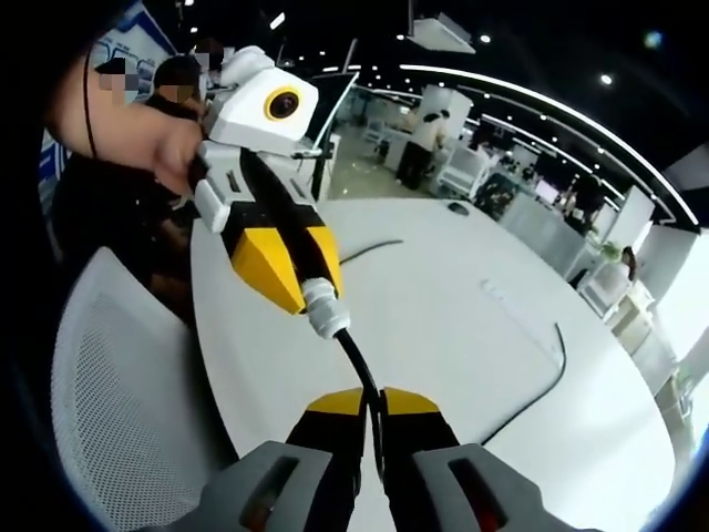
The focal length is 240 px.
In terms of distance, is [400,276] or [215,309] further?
[400,276]

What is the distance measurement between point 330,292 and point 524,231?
1.130 metres

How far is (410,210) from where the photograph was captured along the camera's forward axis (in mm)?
781

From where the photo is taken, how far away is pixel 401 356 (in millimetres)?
331

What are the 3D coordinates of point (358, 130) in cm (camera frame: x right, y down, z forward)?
(-14.3, -304.9, 427.6)

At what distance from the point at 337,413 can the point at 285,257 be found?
2.89 inches

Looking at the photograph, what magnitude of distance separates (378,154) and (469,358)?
14.691ft

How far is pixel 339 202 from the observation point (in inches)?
26.76

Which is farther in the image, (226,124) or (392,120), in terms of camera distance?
(392,120)

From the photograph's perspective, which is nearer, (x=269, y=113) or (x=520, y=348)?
(x=269, y=113)

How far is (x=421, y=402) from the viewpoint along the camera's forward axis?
0.084 m

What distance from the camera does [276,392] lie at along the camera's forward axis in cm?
24.3

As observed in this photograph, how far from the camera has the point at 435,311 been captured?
422mm

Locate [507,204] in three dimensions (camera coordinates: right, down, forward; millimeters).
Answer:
(1593, -785, 2186)

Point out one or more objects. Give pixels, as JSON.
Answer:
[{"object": "black cable", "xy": [355, 355]}]

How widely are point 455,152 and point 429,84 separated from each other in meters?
3.098

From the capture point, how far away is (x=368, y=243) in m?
0.542

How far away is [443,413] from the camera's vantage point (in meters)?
0.268
